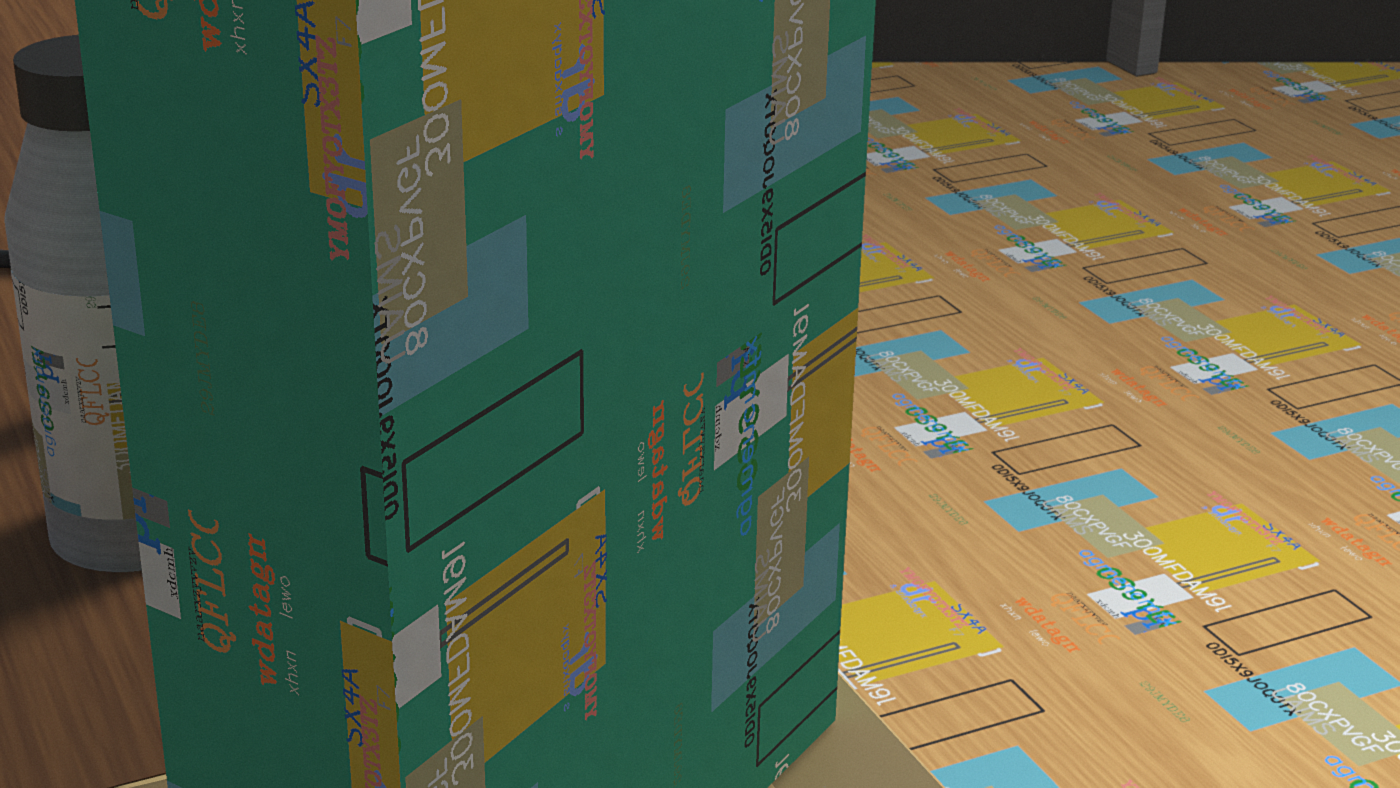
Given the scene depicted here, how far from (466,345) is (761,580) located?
0.126 meters

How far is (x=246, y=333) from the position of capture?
1.056ft

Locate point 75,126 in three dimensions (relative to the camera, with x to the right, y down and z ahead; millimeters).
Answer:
(-141, -60, 491)

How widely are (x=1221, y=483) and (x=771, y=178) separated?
192.1cm

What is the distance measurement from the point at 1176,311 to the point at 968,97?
2.513ft

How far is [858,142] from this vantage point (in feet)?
1.379

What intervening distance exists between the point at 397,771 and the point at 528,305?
0.076 meters

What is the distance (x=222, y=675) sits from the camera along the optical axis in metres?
0.358

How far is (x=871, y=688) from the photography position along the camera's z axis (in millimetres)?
1905

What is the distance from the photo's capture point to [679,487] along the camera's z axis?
396mm

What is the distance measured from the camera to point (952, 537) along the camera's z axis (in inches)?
84.03

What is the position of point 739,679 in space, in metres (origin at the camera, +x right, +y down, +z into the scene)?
(0.008, 0.057, 0.439)

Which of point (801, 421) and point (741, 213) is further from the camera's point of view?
point (801, 421)

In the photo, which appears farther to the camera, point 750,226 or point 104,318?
point 104,318

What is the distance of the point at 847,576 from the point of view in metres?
2.067

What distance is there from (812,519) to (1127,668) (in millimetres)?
1548

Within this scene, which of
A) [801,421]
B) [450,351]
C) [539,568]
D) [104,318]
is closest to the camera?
[450,351]

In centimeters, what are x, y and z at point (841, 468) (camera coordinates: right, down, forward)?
(2.9, 1.5, 45.4)

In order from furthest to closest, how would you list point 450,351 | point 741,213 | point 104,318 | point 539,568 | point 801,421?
point 104,318
point 801,421
point 741,213
point 539,568
point 450,351

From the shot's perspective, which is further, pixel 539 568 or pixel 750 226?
pixel 750 226

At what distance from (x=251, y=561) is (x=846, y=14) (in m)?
0.150

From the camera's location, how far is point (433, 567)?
335mm

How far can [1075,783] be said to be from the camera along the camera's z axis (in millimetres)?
1790
